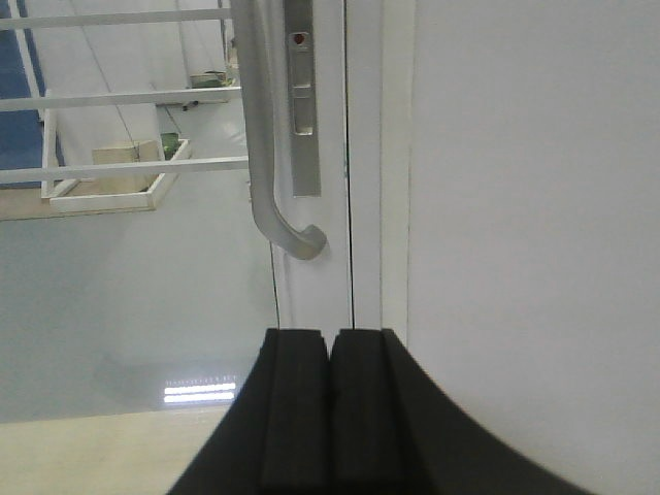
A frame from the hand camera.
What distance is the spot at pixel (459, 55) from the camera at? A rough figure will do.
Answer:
47cm
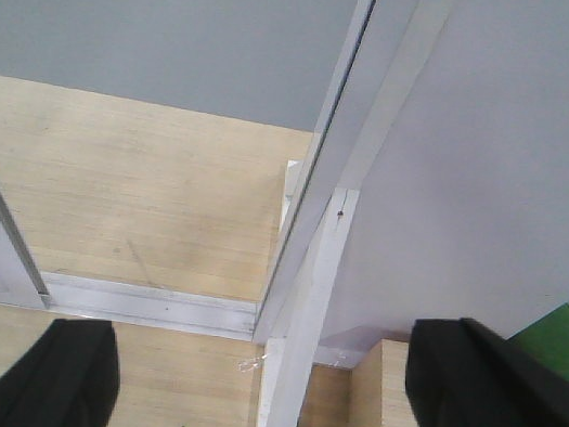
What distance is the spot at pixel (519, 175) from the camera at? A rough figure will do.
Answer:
60cm
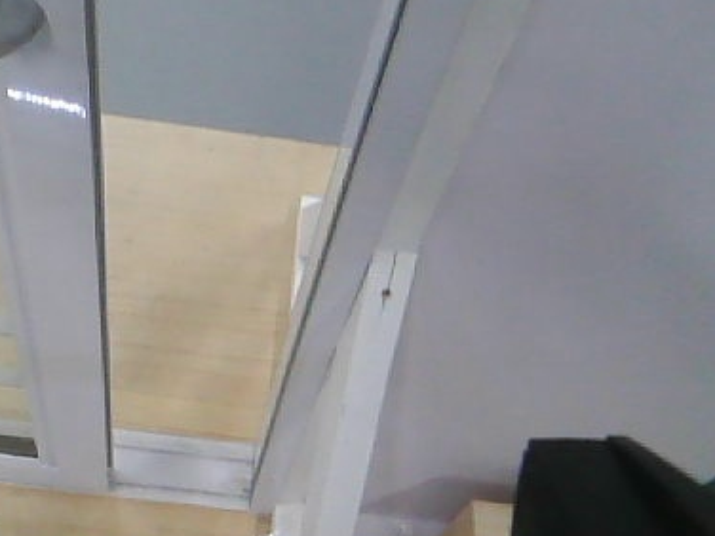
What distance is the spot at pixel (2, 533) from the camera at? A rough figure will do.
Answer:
105cm
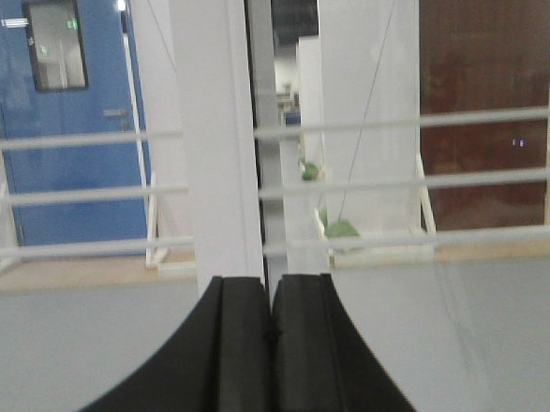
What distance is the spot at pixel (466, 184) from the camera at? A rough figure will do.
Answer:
50cm
